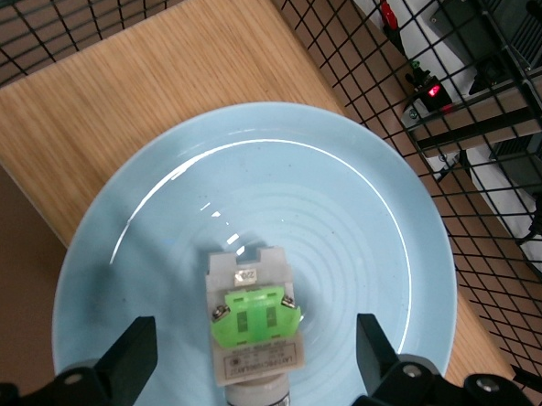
To head to the red button near (252, 327), should the pale blue plate near (378, 240) move down or up in the image?
=> down
Compared to the pale blue plate near (378, 240), is the red button near (252, 327) more to the left or to the right in this photo?
=> left
So if the arm pushes the gripper 0.06m forward, do the fingertips end up past the pale blue plate near (378, 240) or not? Answer yes or no.
=> Yes.
